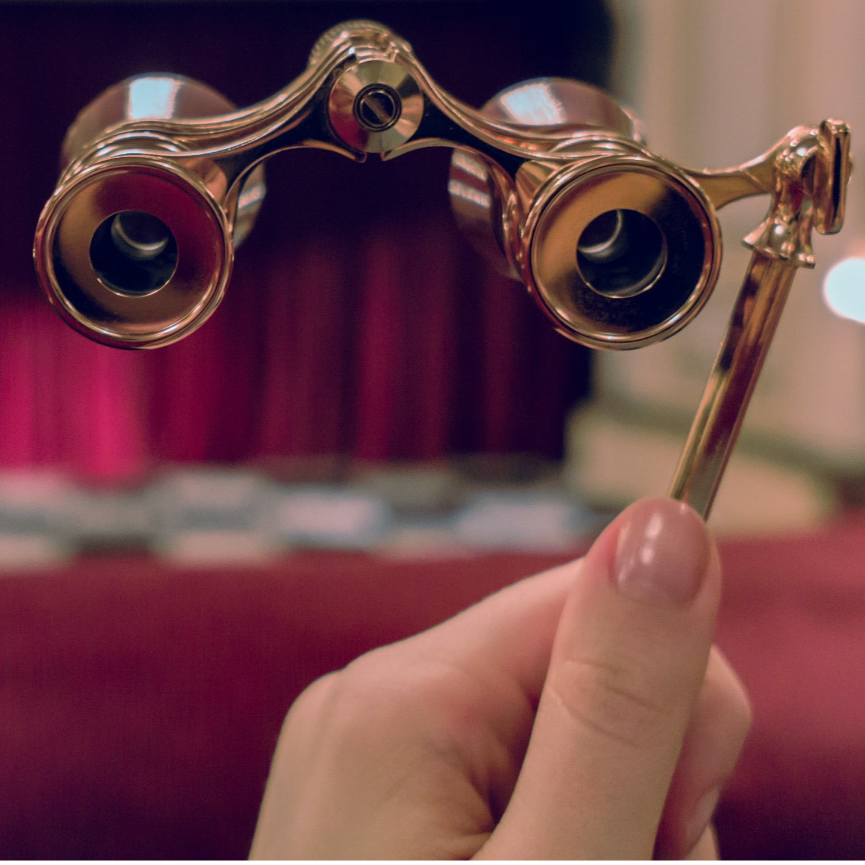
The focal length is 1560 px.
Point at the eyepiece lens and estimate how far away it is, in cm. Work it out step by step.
Position in the image: (620, 253)
Opposite edges: (582, 277), (660, 229)
Span in pixels = √((660 - 582)² + (277 - 229)²) = 92 px
Physical span ≈ 1.2 cm
Depth = focal length × physical span / span in pixels = 1560 × 1.2 / 92 = 20.3 cm
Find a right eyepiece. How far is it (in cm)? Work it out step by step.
Position in the image: (620, 250)
Opposite edges: (524, 256), (719, 242)
Span in pixels = √((719 - 524)² + (256 - 242)²) = 196 px
Physical span ≈ 2.6 cm
Depth = focal length × physical span / span in pixels = 1560 × 2.6 / 196 = 20.7 cm
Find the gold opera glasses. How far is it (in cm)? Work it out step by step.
Position in the image: (504, 201)
Opposite edges: (64, 171), (835, 231)
Span in pixels = √((835 - 64)² + (231 - 171)²) = 773 px
Physical span ≈ 10.3 cm
Depth = focal length × physical span / span in pixels = 1560 × 10.3 / 773 = 20.8 cm
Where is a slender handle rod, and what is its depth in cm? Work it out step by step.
Position in the image: (733, 381)
Opposite edges: (690, 504), (776, 258)
Span in pixels = √((776 - 690)² + (504 - 258)²) = 261 px
Physical span ≈ 3.7 cm
Depth = focal length × physical span / span in pixels = 1560 × 3.7 / 261 = 22.1 cm
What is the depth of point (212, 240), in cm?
20.1
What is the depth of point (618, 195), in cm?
20.3
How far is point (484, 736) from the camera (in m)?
0.26
